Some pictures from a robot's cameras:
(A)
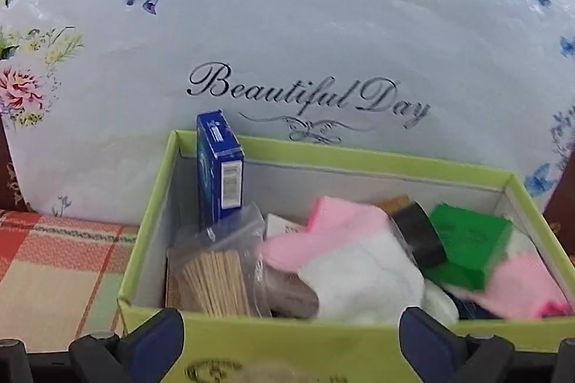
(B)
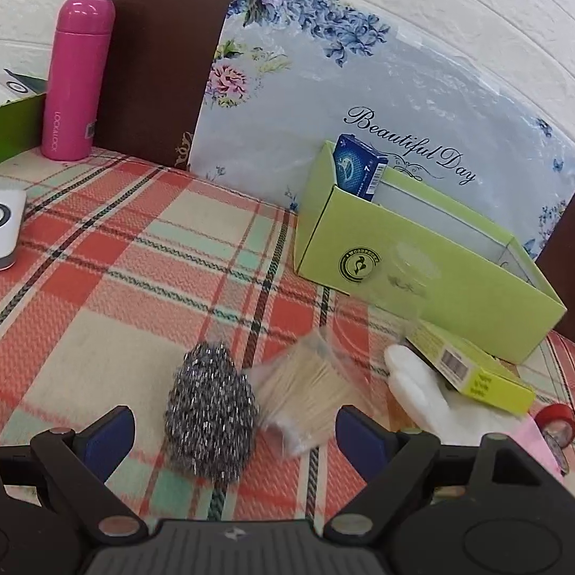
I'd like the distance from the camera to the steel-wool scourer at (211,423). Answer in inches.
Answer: 6.9 inches.
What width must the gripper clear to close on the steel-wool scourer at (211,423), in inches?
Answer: 1.8 inches.
